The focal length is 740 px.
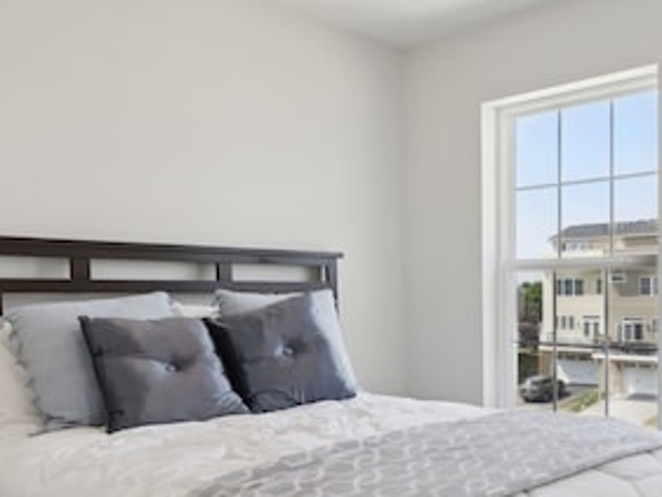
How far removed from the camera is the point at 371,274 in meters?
3.78

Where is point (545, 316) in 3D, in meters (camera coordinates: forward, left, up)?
(3.36, -1.02, -0.32)

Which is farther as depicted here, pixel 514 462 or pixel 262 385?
pixel 262 385

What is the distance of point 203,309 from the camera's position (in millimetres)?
2899

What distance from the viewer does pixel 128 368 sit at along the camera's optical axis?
2308 mm

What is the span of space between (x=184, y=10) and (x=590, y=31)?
1659 millimetres

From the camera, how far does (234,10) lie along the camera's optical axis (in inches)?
133

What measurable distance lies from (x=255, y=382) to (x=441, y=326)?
55.5 inches

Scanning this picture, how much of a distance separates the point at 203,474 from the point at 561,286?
7.03 ft

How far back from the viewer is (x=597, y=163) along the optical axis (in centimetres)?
318

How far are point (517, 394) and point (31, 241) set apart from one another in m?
2.13

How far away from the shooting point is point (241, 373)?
254 cm

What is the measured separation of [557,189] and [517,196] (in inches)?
9.6

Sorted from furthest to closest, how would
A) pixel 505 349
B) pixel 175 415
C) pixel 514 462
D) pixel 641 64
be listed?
pixel 505 349, pixel 641 64, pixel 175 415, pixel 514 462

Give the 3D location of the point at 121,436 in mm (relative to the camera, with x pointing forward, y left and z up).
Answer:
(2125, 548, -516)

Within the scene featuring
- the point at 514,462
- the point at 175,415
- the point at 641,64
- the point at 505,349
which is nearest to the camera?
the point at 514,462

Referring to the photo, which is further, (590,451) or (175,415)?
(175,415)

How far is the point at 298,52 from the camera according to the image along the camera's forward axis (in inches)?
141

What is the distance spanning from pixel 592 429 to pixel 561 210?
1655 millimetres

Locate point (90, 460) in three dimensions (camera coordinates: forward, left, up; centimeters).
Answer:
(191, 56, -52)

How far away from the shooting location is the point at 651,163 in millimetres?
2929

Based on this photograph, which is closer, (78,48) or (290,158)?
(78,48)

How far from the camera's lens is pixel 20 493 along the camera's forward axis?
1.91m
